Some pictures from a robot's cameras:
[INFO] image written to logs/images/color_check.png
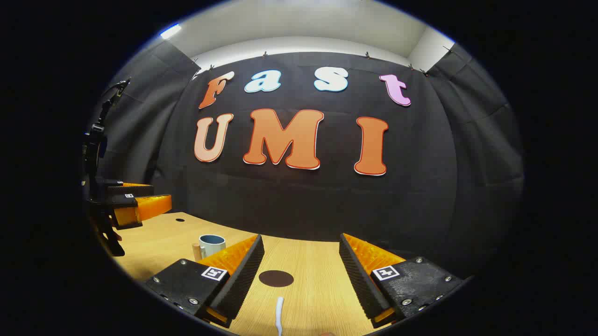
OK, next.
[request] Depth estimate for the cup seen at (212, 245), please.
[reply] 280mm.
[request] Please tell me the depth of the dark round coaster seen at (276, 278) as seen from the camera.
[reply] 300mm.
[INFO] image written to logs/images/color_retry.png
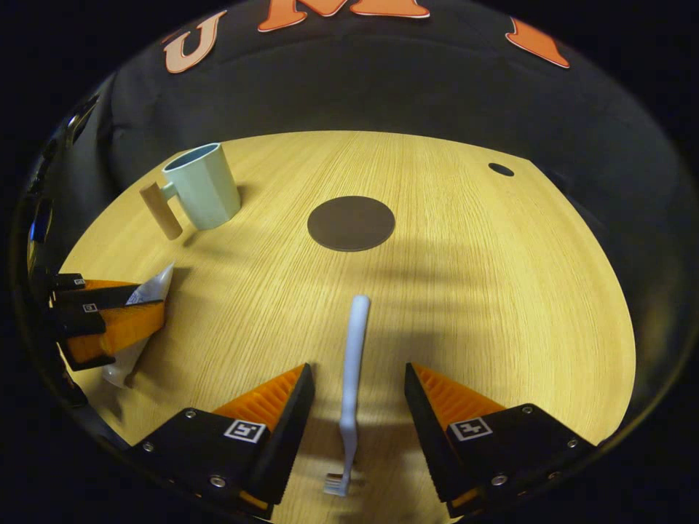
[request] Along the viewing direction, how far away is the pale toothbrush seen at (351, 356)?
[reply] 145mm.
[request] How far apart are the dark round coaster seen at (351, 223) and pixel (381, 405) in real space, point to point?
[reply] 188mm.
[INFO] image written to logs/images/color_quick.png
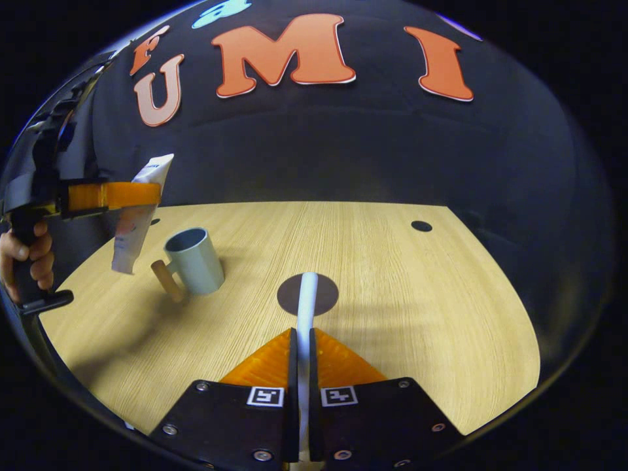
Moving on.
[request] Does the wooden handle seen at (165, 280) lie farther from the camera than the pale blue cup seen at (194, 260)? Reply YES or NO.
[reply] NO.
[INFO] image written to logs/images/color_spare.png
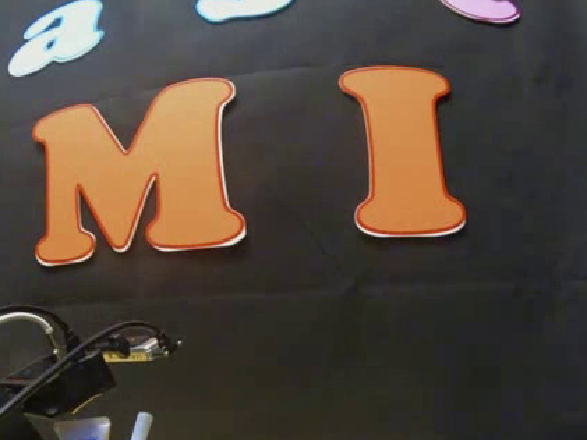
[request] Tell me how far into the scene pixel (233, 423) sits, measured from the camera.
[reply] 602mm.
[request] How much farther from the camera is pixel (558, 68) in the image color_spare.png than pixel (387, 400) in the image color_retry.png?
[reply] 528mm.
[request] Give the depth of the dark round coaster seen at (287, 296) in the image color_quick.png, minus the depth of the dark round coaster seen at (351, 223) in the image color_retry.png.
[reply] 57mm.
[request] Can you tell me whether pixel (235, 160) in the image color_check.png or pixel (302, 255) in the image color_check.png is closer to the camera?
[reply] Pixel (302, 255) in the image color_check.png.
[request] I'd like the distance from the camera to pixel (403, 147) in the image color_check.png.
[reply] 599mm.
